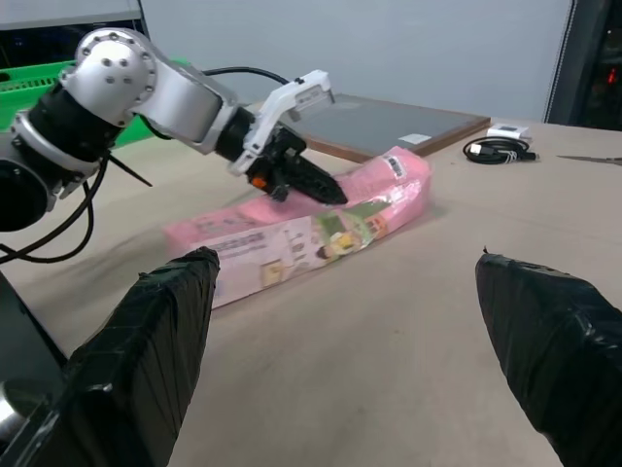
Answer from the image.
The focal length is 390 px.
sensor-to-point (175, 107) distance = 30.6 cm
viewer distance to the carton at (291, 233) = 33.0 cm
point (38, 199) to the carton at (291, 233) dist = 20.1 cm
